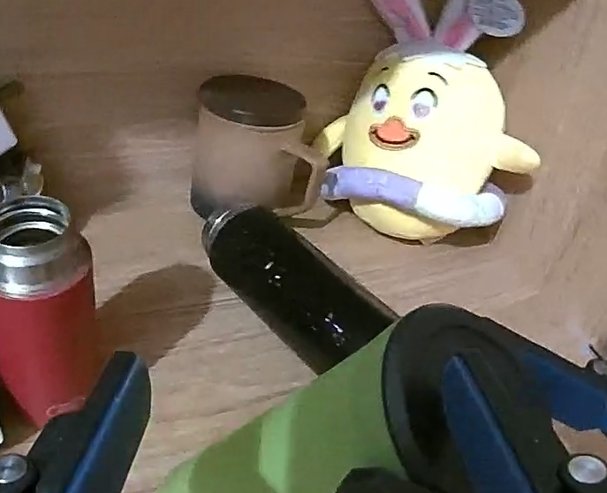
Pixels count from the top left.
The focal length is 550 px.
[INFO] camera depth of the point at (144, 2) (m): 0.394
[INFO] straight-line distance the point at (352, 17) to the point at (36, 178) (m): 0.323
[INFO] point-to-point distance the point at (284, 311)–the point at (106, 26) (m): 0.266
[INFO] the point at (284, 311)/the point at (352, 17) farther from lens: point at (352, 17)
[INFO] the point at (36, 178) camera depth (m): 0.378
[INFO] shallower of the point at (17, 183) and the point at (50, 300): point at (50, 300)
